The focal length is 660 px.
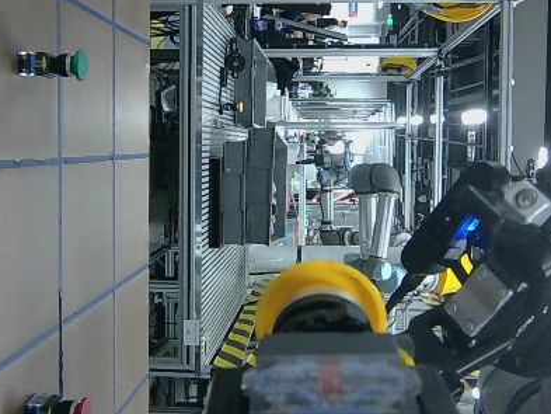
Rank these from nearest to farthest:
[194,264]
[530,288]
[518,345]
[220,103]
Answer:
1. [530,288]
2. [518,345]
3. [194,264]
4. [220,103]

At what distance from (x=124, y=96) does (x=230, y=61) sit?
4.486ft

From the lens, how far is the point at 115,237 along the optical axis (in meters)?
1.20

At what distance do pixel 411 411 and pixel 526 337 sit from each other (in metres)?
0.19

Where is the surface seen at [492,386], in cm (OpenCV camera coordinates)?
(15.4, 12.7, 47.3)

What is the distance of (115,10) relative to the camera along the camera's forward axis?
1.16 metres

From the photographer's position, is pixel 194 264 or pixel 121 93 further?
pixel 194 264

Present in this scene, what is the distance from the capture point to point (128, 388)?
1.30m

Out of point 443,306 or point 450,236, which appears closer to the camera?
point 443,306

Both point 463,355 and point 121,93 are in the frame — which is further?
point 121,93

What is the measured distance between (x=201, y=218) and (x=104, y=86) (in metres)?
1.02

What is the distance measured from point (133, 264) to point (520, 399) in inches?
38.43

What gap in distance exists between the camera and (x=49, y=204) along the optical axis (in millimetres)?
909

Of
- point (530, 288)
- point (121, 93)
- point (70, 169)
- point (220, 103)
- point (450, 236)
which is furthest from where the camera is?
point (220, 103)

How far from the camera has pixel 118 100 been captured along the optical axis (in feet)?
3.88

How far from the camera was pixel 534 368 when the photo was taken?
0.33 meters

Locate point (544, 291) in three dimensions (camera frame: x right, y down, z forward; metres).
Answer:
(0.118, 0.037, 0.289)

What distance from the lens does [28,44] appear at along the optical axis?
32.51 inches

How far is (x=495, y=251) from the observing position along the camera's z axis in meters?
0.29

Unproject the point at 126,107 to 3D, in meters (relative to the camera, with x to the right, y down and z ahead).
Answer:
(-0.280, -0.188, 1.230)

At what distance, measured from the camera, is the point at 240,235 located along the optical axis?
226.5cm

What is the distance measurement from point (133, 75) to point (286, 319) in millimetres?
1164
